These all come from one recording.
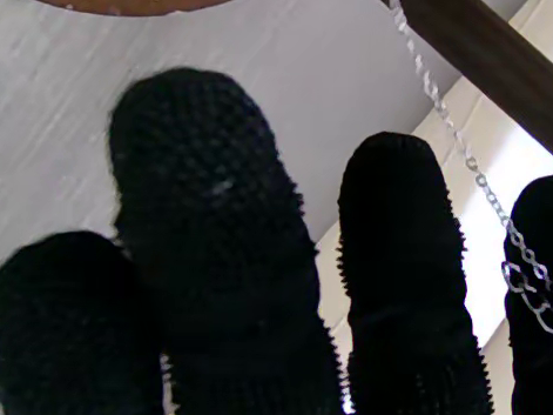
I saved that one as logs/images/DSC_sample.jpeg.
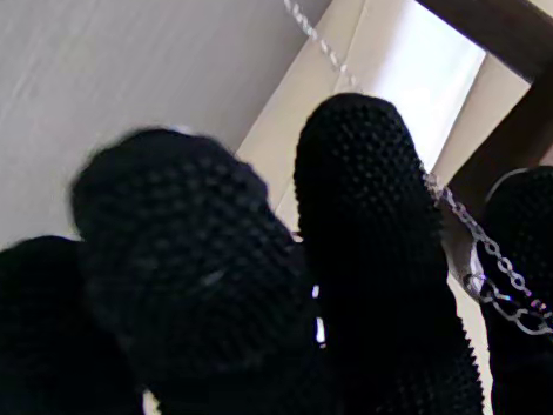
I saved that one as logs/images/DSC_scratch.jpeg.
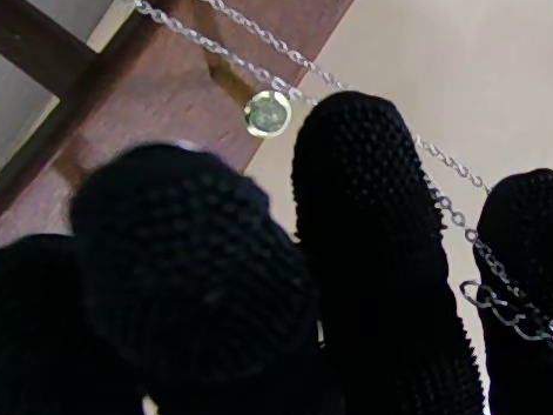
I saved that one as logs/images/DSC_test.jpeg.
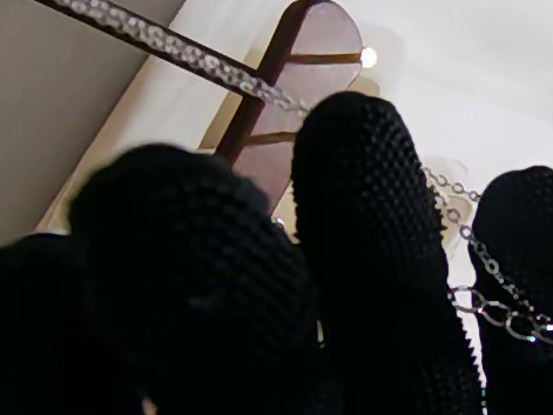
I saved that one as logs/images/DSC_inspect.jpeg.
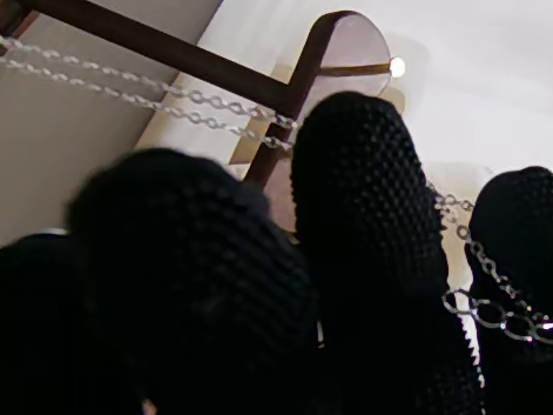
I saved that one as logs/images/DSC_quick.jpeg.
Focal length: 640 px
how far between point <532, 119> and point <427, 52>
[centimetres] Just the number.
10.4
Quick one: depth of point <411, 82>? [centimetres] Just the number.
52.3
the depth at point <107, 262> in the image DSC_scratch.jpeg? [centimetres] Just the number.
6.6
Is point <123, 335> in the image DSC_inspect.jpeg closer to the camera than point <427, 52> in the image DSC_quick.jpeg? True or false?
True
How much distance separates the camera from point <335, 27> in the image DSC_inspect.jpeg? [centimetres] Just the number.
33.4
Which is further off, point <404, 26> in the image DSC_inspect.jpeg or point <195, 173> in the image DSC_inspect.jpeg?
point <404, 26> in the image DSC_inspect.jpeg
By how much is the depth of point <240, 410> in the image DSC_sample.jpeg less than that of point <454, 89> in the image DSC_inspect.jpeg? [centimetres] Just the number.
43.5
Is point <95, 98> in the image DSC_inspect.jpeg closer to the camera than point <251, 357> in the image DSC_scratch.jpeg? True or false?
False
